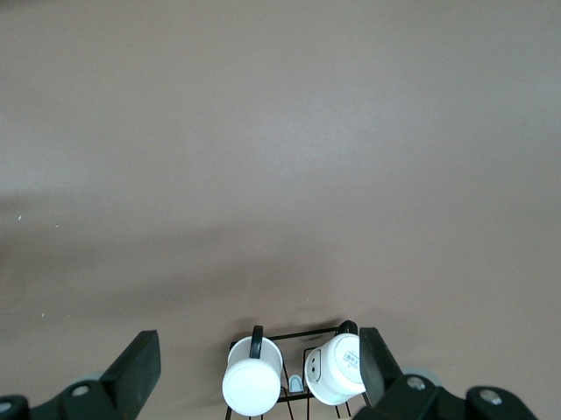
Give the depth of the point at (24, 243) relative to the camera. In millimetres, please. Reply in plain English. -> The estimated depth of the point at (24, 243) from the camera is 609 millimeters.
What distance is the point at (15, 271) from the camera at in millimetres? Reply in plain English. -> The camera is separated from the point at (15, 271) by 615 millimeters.
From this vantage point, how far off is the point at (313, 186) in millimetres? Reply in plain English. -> The estimated depth of the point at (313, 186) from the camera is 614 millimeters.
